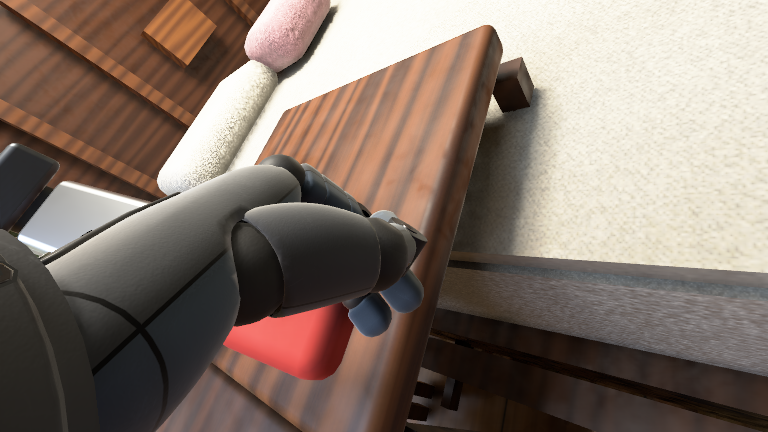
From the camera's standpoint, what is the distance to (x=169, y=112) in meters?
1.297

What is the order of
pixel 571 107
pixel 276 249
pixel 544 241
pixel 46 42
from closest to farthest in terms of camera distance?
1. pixel 276 249
2. pixel 544 241
3. pixel 571 107
4. pixel 46 42

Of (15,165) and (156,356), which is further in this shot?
(15,165)

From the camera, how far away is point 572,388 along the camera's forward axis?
19.19 inches

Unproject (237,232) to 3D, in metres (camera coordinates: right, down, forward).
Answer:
(-0.032, 0.004, 0.070)

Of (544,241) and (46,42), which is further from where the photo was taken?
(46,42)

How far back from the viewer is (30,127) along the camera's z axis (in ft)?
3.342

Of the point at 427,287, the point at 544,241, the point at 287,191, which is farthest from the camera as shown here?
the point at 544,241

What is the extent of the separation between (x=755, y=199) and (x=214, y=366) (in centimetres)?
55.0

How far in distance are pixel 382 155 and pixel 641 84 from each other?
0.926ft

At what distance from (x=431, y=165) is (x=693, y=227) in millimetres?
213

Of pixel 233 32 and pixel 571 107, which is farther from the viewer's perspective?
pixel 233 32

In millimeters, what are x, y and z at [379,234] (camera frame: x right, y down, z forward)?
(-1, 5, 94)

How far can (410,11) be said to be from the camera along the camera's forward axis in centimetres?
80.4

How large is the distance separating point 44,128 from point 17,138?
8.9 centimetres

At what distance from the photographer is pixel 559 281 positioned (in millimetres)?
333

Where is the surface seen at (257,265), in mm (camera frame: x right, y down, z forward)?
(-26, 10, 67)

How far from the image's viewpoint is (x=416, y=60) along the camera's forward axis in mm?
418

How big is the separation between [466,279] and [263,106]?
104.1cm

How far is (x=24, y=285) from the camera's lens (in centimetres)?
3.9

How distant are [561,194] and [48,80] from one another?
1.570 meters

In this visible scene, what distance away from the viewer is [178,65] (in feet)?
4.511

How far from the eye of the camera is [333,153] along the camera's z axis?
0.432 m
